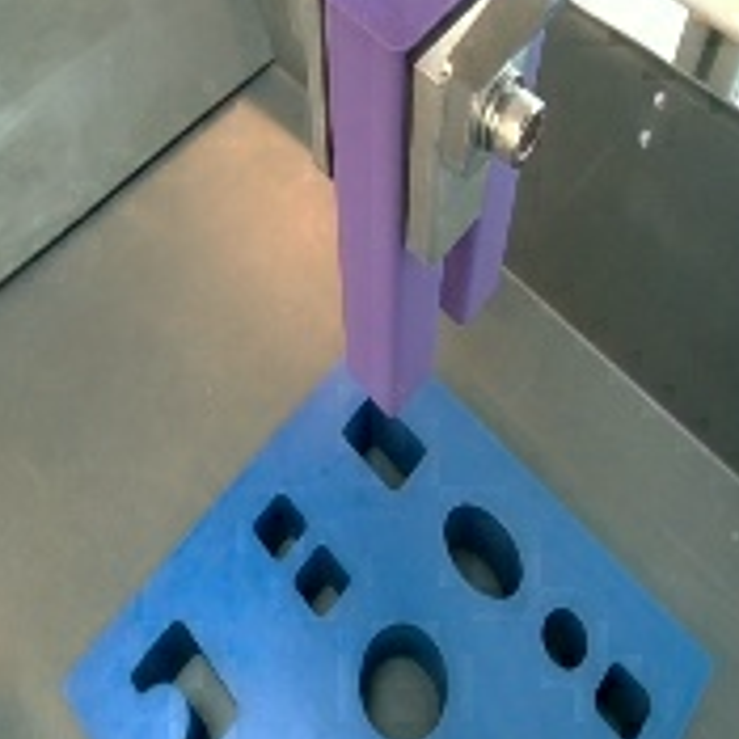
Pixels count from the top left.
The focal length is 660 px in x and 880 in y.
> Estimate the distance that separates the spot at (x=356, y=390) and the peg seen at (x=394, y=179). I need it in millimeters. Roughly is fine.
264 millimeters
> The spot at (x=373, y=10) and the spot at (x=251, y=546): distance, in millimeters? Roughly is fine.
276 millimeters
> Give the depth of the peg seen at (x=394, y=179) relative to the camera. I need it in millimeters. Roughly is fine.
132 millimeters
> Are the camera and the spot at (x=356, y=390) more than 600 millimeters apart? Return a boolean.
False
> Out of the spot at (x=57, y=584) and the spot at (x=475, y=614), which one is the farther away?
The spot at (x=57, y=584)
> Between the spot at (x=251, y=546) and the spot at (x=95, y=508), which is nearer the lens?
The spot at (x=251, y=546)
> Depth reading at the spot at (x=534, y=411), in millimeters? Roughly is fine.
443 millimeters
